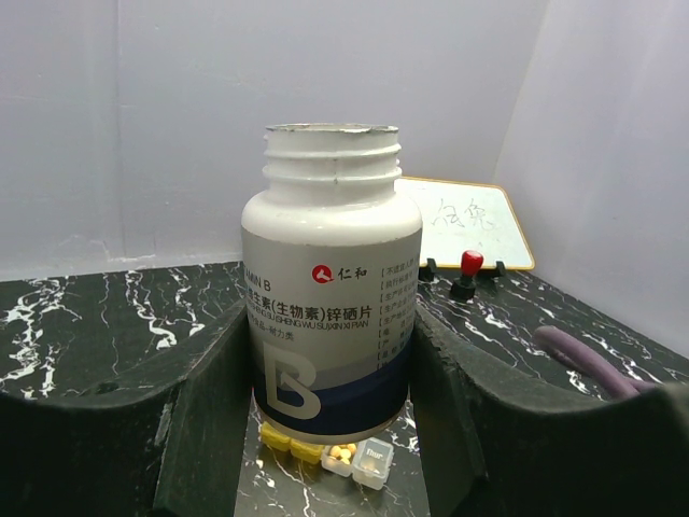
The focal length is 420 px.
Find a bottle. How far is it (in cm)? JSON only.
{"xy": [331, 237], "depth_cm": 9.6}
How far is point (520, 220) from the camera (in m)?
0.93
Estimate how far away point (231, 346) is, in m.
0.11
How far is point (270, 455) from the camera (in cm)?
37.5
